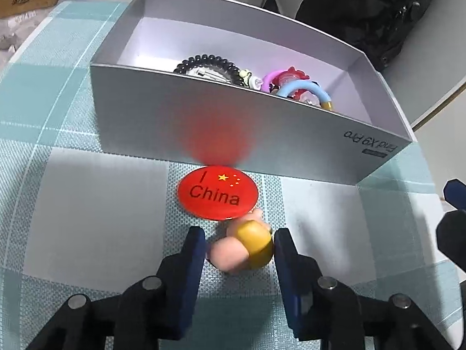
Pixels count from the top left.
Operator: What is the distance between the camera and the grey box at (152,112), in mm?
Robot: 106
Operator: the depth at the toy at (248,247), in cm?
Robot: 11.0
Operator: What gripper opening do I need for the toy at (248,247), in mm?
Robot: 31
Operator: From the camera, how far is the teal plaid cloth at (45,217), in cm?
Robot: 10.1
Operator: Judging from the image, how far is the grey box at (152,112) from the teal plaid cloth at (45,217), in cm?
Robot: 7.9
